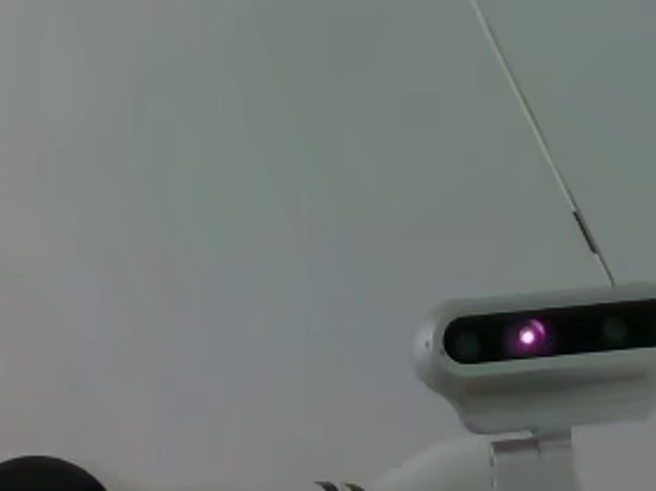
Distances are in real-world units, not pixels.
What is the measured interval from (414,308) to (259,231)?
9.8cm

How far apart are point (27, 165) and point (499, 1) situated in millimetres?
286

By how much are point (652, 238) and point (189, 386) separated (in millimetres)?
272

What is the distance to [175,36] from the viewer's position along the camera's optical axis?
81.6 cm

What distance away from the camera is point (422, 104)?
2.606ft

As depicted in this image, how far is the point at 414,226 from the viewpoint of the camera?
0.796 m

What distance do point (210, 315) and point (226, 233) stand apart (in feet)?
0.155

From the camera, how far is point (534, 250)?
2.577ft

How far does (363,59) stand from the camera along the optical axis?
0.799 meters

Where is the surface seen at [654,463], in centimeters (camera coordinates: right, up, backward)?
(17.9, -11.9, -78.2)

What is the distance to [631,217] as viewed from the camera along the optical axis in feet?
2.558

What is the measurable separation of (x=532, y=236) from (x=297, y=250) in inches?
5.21

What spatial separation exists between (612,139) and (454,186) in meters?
0.091

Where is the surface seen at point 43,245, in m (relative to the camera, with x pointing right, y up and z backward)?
(-0.162, 0.001, -0.829)

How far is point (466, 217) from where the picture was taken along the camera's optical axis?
2.596 ft

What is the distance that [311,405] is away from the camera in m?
0.807

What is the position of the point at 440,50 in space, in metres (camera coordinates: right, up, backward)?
(0.063, 0.110, -0.792)

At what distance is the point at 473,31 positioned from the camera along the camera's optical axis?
78.9 cm
